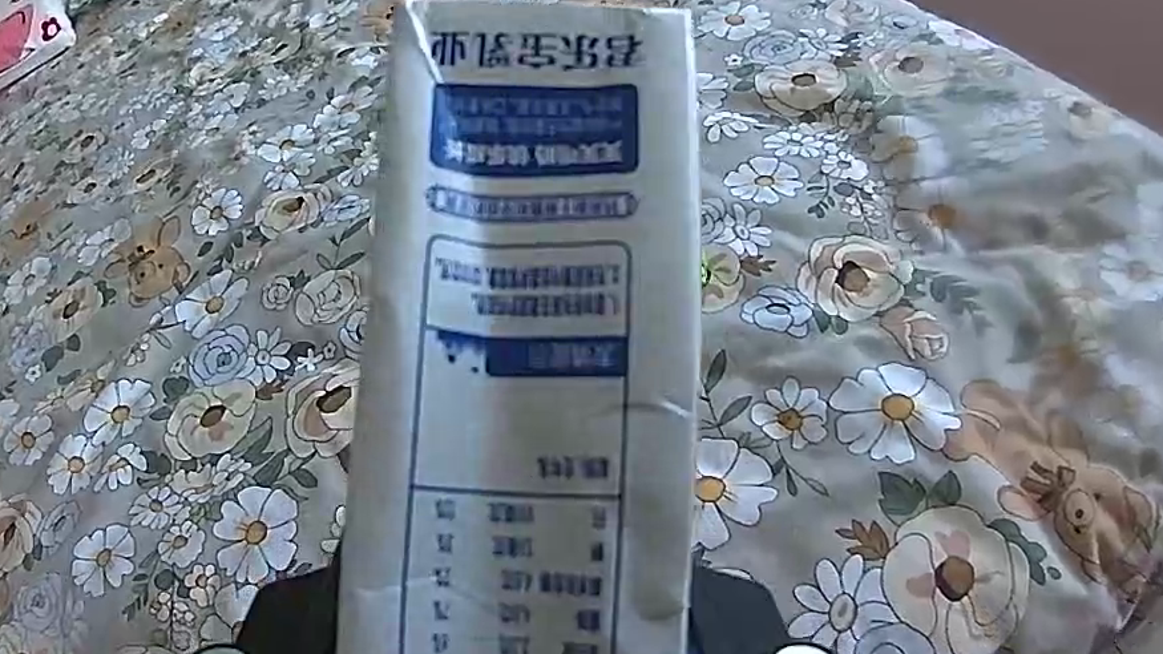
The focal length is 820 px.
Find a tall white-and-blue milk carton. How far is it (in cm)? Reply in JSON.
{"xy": [524, 495], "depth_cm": 8.1}
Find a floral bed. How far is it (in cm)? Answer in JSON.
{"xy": [85, 390], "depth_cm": 70.6}
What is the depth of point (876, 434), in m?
0.46
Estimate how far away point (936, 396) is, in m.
0.47
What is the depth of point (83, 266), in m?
0.88
